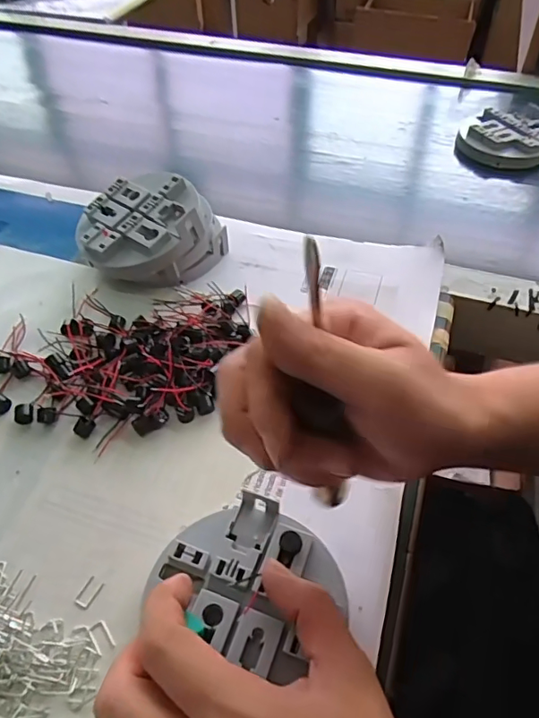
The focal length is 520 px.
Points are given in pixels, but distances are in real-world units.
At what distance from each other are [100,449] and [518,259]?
1.198m

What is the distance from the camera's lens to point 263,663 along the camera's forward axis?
24.0 centimetres

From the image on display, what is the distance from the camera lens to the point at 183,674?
19.3cm

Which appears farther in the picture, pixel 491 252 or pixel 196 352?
pixel 491 252

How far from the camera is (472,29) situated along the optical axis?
5.808ft

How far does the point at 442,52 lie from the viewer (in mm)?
1931

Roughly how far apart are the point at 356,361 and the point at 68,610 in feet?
0.675

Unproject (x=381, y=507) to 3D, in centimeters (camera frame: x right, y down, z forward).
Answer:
(6.5, 8.6, 30.1)

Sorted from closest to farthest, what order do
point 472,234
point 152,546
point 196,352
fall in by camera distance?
point 152,546 → point 196,352 → point 472,234

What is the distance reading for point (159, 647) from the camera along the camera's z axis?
0.651 ft

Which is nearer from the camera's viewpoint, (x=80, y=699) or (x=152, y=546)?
(x=80, y=699)

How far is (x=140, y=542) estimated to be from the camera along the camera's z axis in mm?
295

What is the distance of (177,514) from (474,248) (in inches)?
47.80

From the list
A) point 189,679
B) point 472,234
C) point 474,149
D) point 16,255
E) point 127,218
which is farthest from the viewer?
point 472,234

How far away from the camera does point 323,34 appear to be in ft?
7.107

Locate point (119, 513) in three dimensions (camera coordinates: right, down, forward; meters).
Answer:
(-0.089, 0.092, 0.307)

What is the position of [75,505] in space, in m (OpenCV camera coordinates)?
(-0.117, 0.088, 0.312)

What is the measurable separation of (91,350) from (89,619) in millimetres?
182

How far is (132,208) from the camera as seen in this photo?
0.413 meters

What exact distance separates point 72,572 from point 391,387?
0.208 m

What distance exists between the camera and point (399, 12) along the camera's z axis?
1908 millimetres

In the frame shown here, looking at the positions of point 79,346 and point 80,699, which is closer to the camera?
point 80,699
